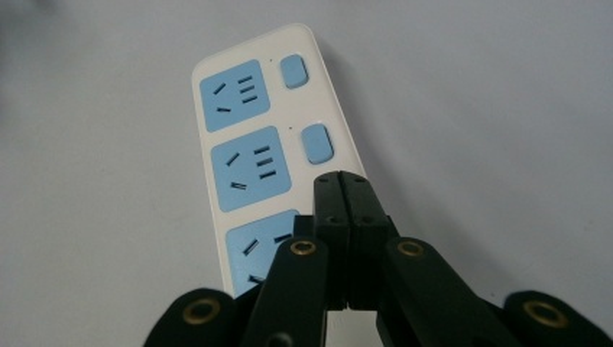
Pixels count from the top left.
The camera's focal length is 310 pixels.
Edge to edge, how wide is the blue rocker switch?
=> It measures about 1.2 cm.
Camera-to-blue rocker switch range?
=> It's 13.6 cm away.
